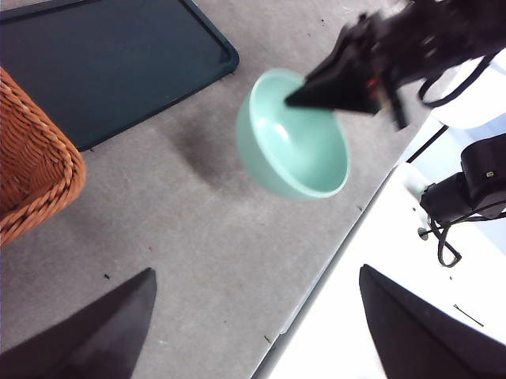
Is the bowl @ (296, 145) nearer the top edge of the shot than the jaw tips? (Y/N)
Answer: Y.
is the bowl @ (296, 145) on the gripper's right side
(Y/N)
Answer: Y.
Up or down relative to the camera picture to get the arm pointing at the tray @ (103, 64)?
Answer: Up.
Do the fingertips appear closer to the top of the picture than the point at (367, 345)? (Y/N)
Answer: Y.
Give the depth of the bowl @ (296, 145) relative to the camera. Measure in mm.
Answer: Approximately 394 mm.
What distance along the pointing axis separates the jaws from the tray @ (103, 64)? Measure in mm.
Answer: Approximately 305 mm.
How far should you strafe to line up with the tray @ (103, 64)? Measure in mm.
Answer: 167 mm left.
